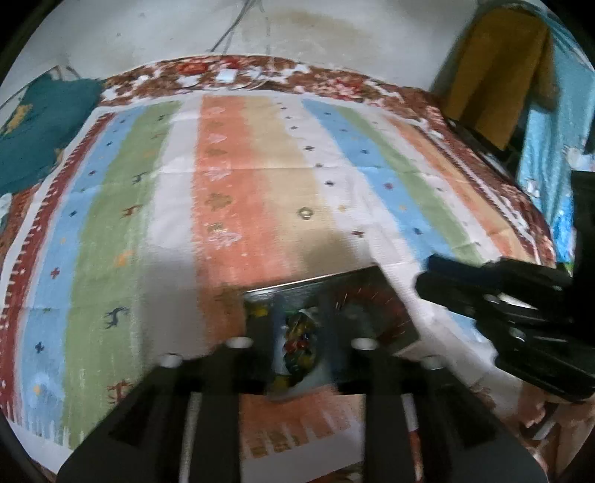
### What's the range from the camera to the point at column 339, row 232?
roughly 13.0 inches

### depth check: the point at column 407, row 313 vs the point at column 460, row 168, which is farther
the point at column 460, row 168

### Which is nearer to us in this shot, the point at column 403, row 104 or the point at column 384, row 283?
the point at column 384, row 283

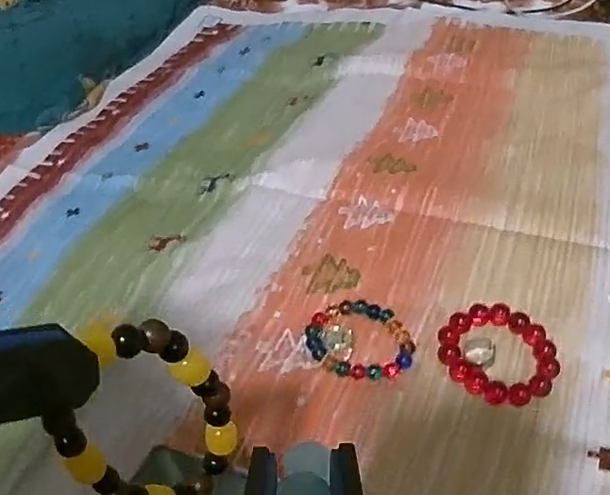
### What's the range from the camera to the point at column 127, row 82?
roughly 29.7 inches

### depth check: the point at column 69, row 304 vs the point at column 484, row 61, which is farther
the point at column 484, row 61

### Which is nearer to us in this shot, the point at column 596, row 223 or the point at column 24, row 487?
the point at column 24, row 487

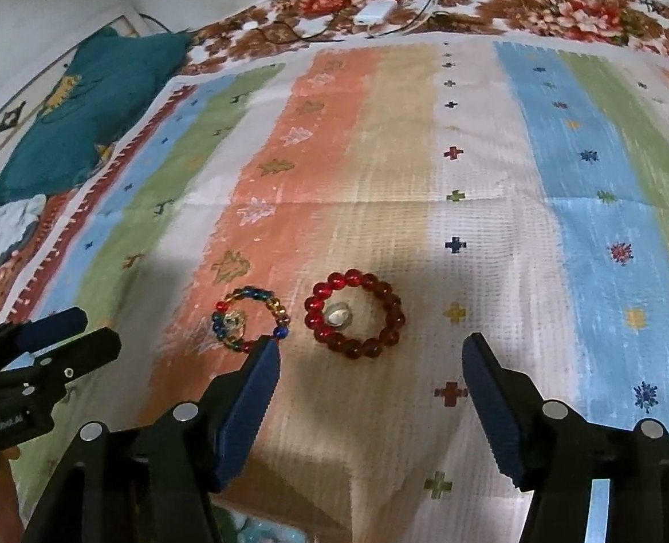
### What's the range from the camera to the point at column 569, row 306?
roughly 7.9 inches

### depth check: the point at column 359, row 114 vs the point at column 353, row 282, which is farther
the point at column 359, row 114

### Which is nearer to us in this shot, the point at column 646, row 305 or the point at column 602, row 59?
the point at column 646, row 305

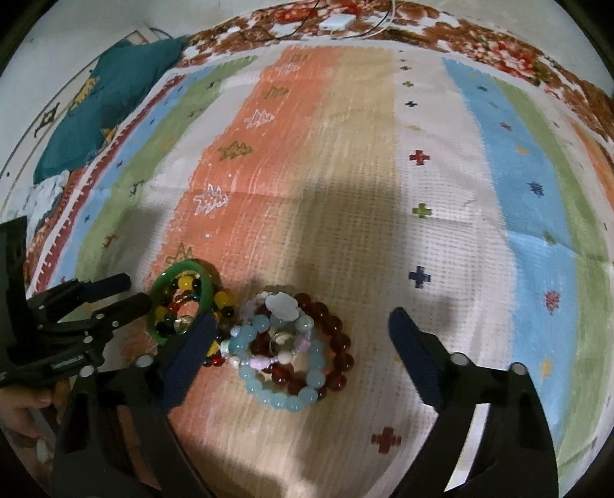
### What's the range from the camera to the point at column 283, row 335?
roughly 6.0 inches

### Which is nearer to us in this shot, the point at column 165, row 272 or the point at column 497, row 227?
the point at column 497, row 227

